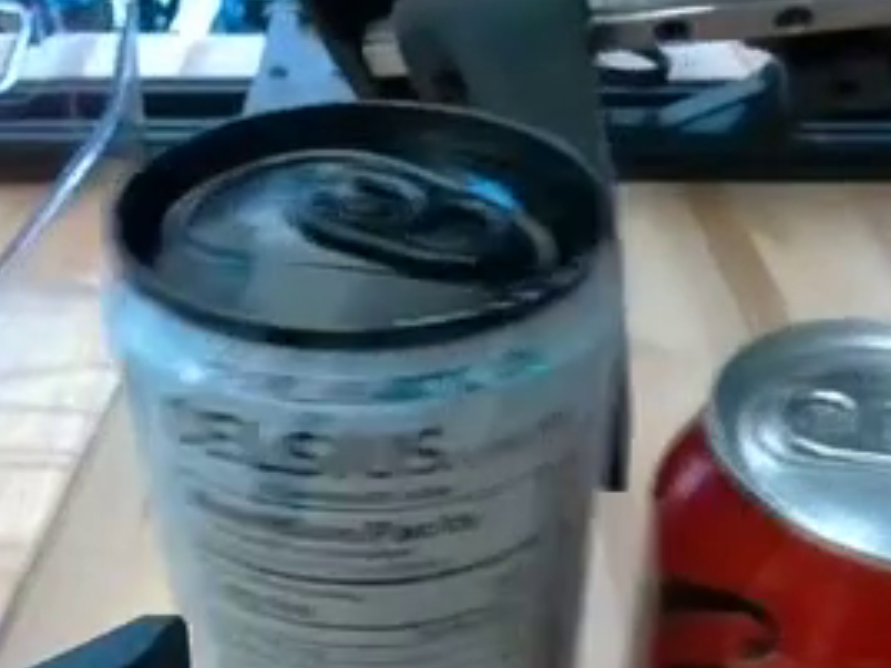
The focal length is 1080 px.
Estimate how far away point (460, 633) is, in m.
0.129
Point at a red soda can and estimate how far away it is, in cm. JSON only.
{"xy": [889, 480], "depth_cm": 13.2}
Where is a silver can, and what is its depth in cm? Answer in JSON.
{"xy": [364, 314], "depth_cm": 10.6}
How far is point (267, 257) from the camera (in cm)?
11.2
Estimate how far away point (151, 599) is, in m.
0.280
